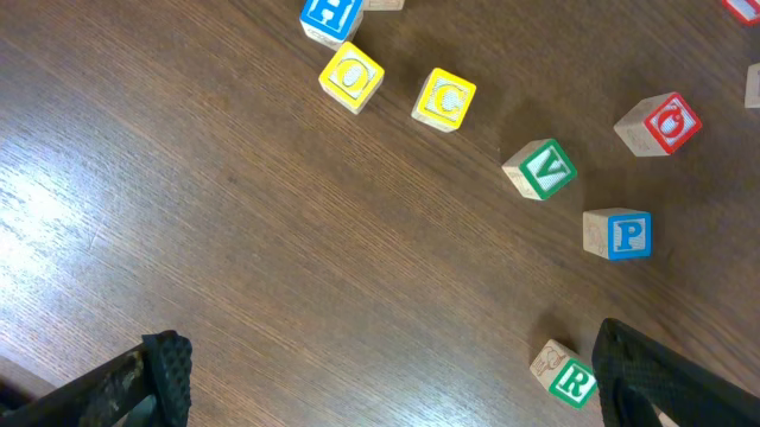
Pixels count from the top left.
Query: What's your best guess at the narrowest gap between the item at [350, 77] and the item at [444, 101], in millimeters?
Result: 25
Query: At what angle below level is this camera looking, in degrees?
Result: 83
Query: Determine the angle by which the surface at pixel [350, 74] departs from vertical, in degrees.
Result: 90
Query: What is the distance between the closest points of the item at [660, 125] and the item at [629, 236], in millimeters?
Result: 40
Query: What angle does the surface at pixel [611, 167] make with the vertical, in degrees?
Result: 90
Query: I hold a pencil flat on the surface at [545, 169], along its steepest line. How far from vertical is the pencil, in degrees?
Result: 90
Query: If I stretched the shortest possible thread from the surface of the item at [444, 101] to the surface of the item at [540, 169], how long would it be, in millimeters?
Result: 43
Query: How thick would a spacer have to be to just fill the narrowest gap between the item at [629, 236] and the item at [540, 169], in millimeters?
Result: 39
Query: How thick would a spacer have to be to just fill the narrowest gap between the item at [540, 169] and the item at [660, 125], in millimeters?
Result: 51
